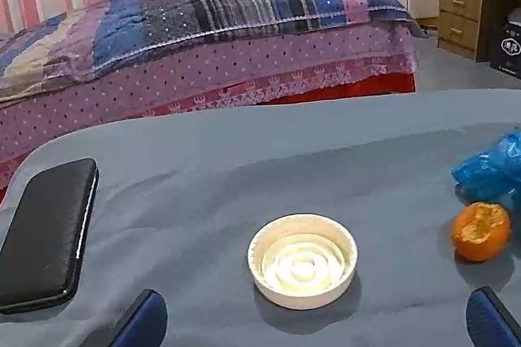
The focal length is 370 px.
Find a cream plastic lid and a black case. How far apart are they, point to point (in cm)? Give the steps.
Cream plastic lid: at (302, 258), depth ≈ 20.7 cm
Black case: at (41, 253), depth ≈ 20.8 cm
Difference in the image plane ≈ 18.9 cm
Depth difference = 20.8 - 20.7 = 0.1 cm
Straight-line distance = √(difference in the image plane² + depth difference²) = √(18.9² + 0.1²) = 18.9 cm
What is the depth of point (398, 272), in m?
0.211
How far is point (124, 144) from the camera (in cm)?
33.1
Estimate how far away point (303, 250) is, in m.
0.213
